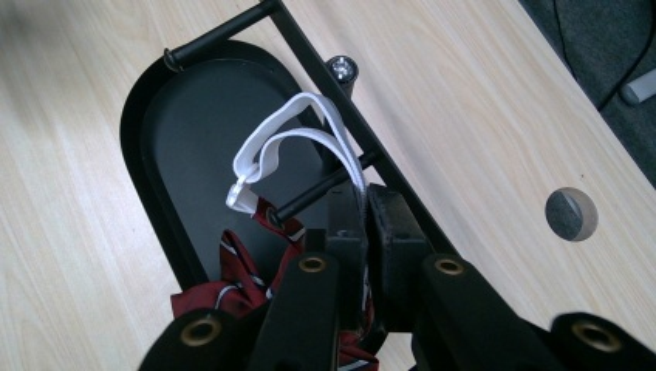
The camera's distance to the point at <198, 19> comes out to 33 centimeters.
Of the point at <124, 107> and the point at <387, 54>, the one with the larger depth is the point at <387, 54>.
Compared with the point at <373, 104>, the point at <633, 88> is farther from the lens by 78 centimeters.
